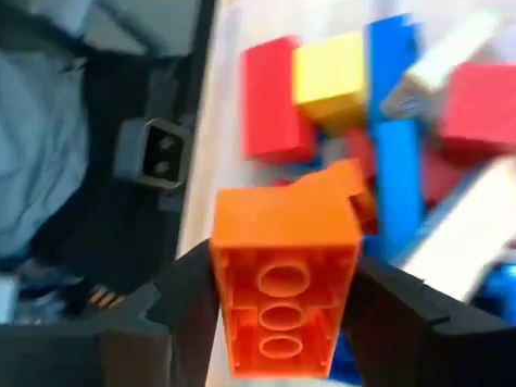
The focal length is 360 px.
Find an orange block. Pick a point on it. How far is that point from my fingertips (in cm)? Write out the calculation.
Where the fingertips would meet: pixel (278, 254), depth ≈ 10.9 cm
Orange block: pixel (286, 266), depth ≈ 7.9 cm
Forward = object depth − fingertip depth = 7.9 − 10.9 = -3.0 cm
Right of the fingertips ≈ -0.1 cm
Down from the fingertips ≈ -0.2 cm
Distance = √(forward² + right² + down²) = √((-3.0)² + (-0.1)² + (-0.2)²) = 3.0 cm
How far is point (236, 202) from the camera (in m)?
0.085
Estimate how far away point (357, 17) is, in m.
0.227
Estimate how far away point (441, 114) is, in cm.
14.3
